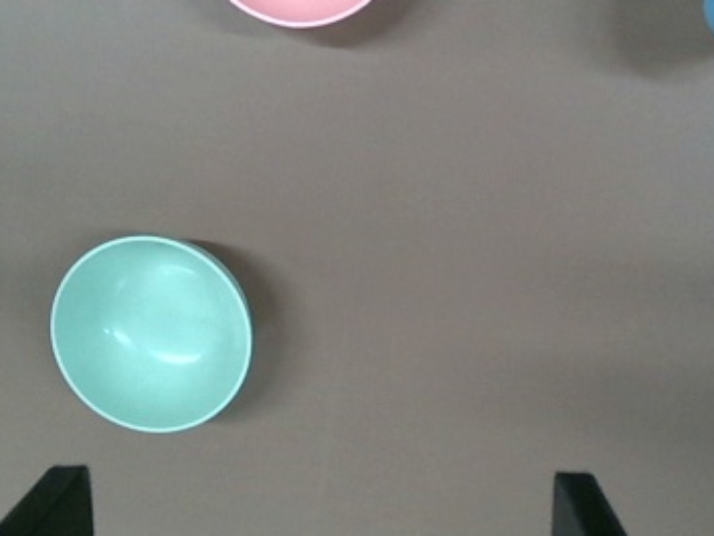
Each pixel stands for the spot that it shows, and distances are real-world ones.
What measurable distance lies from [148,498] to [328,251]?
0.241 m

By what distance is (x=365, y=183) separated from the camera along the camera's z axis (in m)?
0.536

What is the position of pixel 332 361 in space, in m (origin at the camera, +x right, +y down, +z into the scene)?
(-0.017, 0.066, 0.571)

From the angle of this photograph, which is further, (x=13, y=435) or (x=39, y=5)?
(x=13, y=435)

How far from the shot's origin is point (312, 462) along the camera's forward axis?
59.3cm

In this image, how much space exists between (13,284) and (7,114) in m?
0.124

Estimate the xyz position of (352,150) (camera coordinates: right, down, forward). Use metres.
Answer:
(-0.002, -0.081, 0.531)

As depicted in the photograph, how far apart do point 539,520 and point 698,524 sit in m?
0.115

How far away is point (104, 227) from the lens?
0.564m

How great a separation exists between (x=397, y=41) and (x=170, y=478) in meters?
0.364

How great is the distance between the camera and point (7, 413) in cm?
60.9

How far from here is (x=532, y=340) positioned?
0.552m

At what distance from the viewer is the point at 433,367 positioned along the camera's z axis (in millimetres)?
564

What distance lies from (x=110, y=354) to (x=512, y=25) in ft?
1.175

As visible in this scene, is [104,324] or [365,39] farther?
[104,324]

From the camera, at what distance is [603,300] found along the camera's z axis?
1.769ft

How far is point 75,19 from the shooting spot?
52.7 cm

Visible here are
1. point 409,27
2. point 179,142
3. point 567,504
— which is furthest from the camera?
point 179,142

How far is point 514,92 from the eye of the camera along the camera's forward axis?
510 mm

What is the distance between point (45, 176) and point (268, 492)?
0.283 m

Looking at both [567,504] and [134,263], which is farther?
[134,263]

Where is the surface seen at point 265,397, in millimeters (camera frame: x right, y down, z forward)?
(-66, 93, 584)

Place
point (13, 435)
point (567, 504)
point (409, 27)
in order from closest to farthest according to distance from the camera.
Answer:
point (567, 504) < point (409, 27) < point (13, 435)
